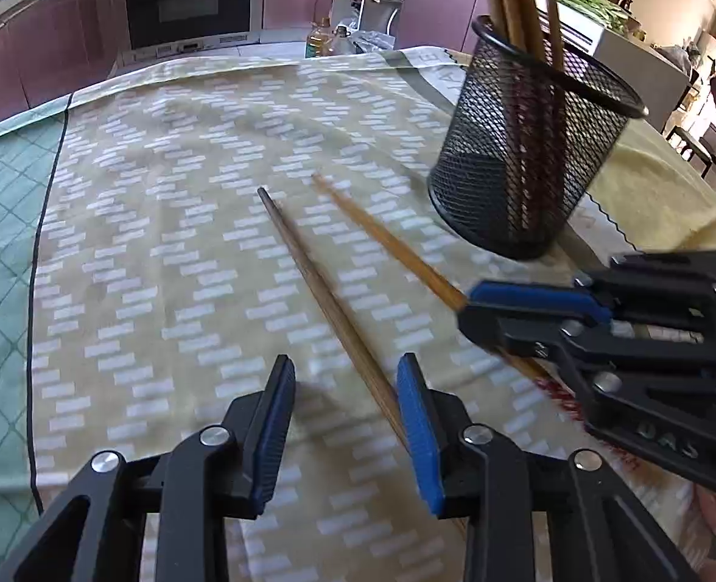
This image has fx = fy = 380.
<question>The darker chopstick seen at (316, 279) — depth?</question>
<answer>around 15.5 centimeters</answer>
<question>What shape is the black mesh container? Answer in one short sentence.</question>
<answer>It is a round cup that gets wider toward the top.</answer>
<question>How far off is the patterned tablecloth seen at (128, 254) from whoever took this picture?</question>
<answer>around 14.5 centimeters</answer>
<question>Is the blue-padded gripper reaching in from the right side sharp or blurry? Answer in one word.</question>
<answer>Blurry</answer>
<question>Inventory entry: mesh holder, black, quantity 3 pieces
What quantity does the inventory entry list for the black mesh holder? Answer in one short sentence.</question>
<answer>The entry lists 3 pieces.</answer>
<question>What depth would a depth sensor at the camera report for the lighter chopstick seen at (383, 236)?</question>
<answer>around 17.4 centimeters</answer>
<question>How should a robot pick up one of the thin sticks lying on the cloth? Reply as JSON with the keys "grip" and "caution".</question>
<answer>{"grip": "close the jaws across the stick near its middle", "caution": "squeeze gently and avoid snagging the cloth"}</answer>
